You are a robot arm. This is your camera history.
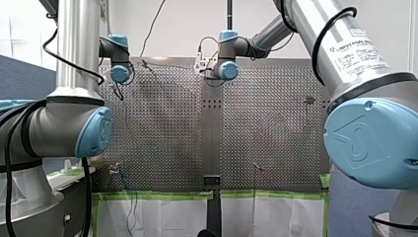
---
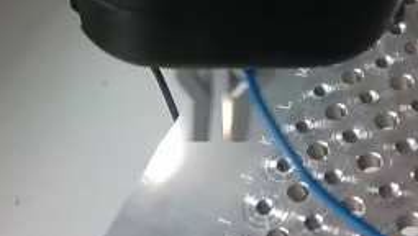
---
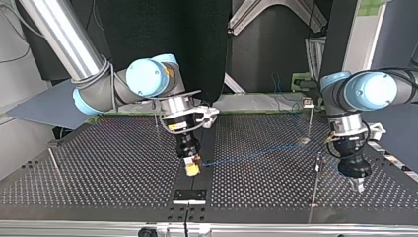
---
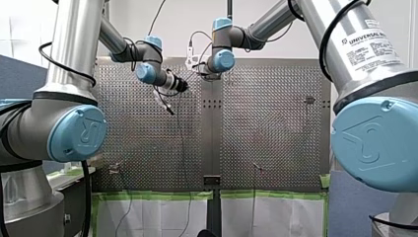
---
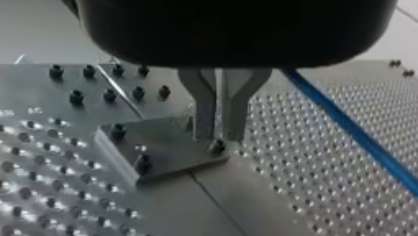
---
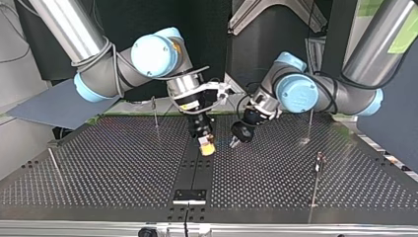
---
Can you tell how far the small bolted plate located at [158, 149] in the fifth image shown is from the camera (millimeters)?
340 millimeters
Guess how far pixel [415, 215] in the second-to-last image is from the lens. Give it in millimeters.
468 millimeters
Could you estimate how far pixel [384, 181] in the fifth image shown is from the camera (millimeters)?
497 millimeters
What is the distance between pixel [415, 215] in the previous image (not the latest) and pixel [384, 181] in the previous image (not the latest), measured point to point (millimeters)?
44 millimeters
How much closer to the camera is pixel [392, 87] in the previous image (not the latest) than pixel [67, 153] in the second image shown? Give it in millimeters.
485 millimeters
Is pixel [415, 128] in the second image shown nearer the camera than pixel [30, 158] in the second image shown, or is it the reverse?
pixel [415, 128] in the second image shown
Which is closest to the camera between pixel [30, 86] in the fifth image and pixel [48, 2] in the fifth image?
pixel [30, 86] in the fifth image
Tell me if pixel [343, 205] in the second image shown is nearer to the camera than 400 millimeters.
yes
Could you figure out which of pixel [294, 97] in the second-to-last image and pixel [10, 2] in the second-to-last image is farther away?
pixel [10, 2] in the second-to-last image
